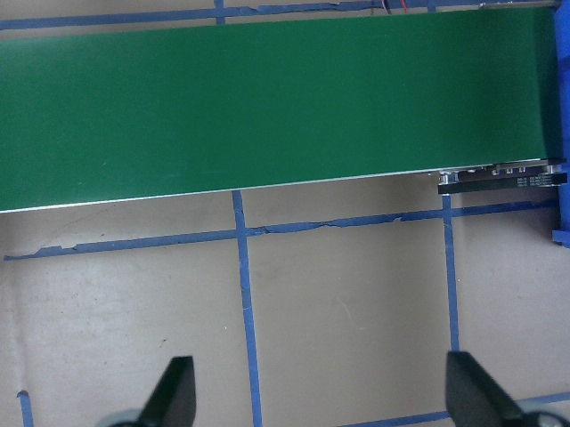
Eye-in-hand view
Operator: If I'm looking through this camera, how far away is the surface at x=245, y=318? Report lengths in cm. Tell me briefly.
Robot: The surface at x=245, y=318 sits about 46.1cm away.
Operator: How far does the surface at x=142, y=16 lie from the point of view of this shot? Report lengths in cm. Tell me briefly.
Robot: 43.6cm.
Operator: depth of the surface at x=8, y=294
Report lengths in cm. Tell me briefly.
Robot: Roughly 43.5cm.
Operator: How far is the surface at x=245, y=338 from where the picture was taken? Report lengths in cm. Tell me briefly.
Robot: Its depth is about 46.2cm.
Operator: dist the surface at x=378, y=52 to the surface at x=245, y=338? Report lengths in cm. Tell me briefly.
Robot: Roughly 32.8cm.
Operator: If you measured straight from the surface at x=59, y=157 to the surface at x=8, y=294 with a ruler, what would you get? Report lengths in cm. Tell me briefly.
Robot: 17.7cm
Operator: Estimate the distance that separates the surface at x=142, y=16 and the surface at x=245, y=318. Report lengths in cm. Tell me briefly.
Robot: Roughly 34.2cm.
